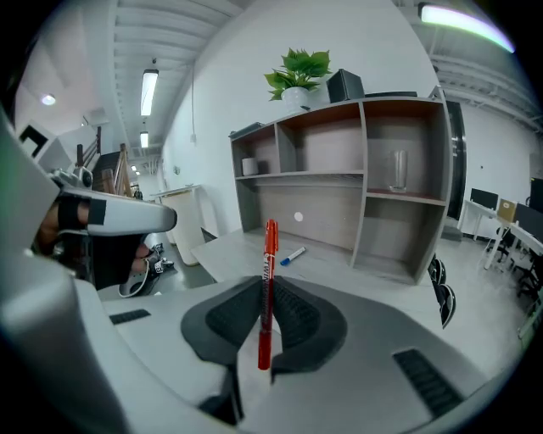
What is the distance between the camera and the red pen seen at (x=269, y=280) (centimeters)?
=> ~10.6 cm
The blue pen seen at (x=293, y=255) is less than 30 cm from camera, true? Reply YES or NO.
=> NO
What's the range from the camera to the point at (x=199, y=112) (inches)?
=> ~43.1 in
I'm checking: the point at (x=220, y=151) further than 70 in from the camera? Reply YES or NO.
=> NO
